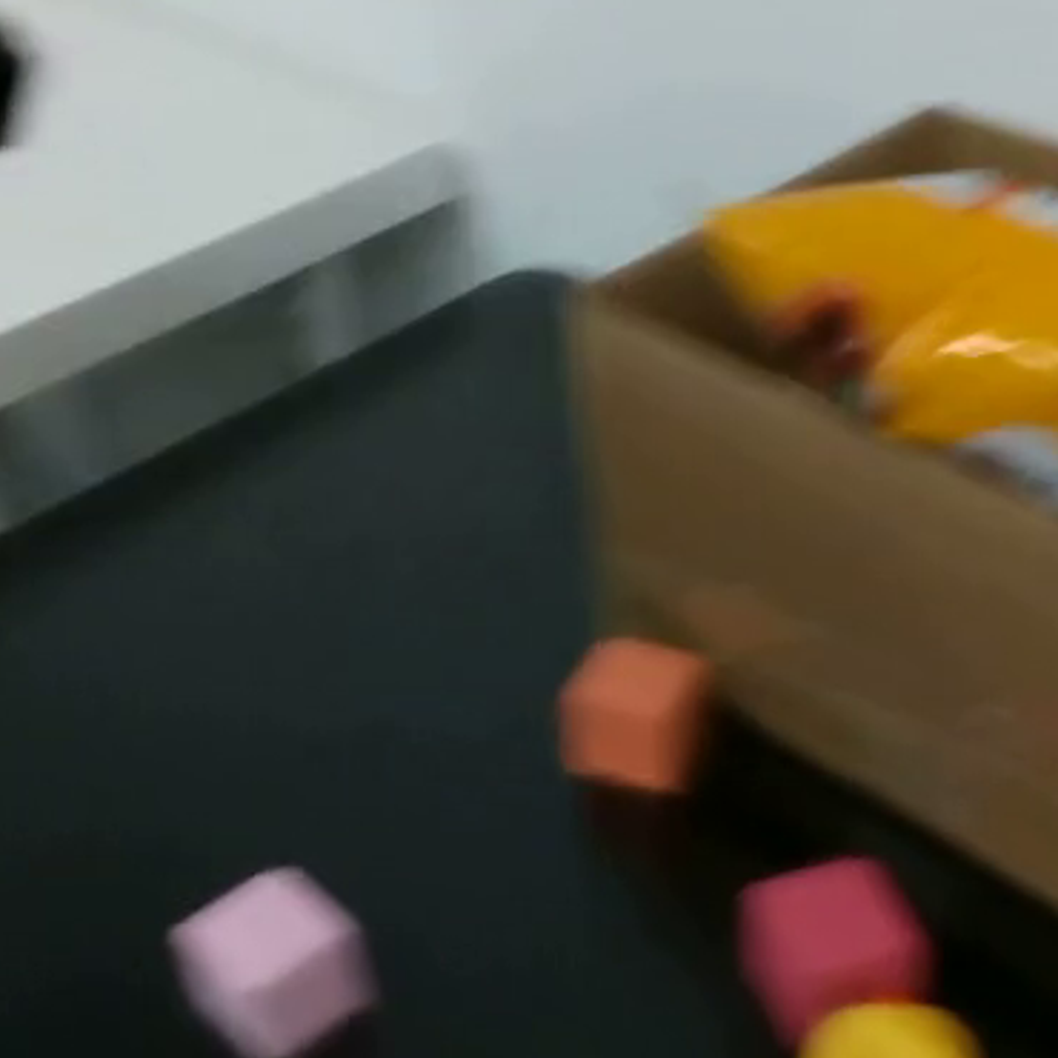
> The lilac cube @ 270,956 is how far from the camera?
477 millimeters
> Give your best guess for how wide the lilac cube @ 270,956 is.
52 millimeters
